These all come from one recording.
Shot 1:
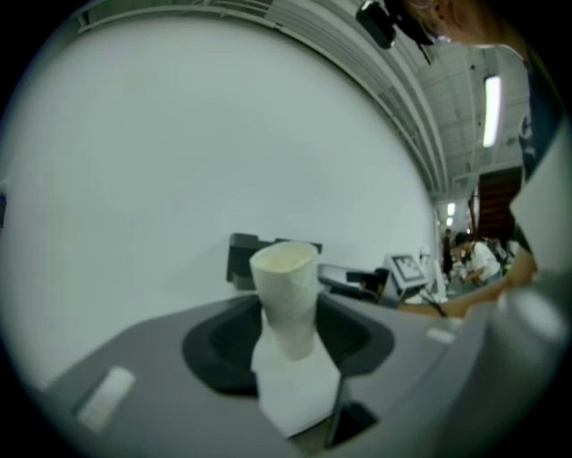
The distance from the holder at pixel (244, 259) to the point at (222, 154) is 241 mm.
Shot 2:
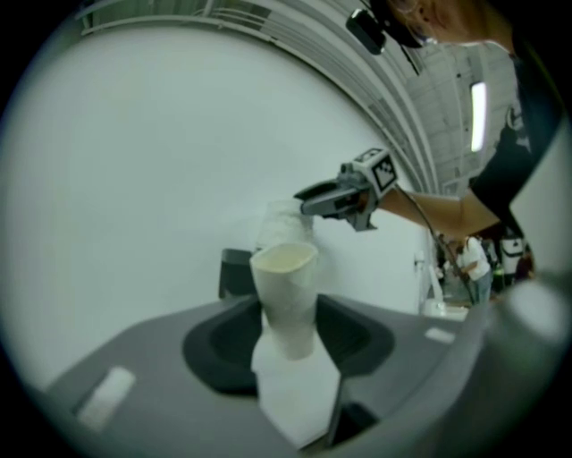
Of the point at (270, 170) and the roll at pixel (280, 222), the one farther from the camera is the point at (270, 170).
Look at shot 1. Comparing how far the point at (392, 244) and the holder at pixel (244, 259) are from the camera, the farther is the point at (392, 244).
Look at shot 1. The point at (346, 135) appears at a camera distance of 516 mm.
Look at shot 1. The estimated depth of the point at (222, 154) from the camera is 266 mm.
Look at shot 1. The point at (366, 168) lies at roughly 566 mm from the camera.
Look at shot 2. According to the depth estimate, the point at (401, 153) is 1280 mm from the camera.
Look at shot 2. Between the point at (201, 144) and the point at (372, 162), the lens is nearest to the point at (372, 162).
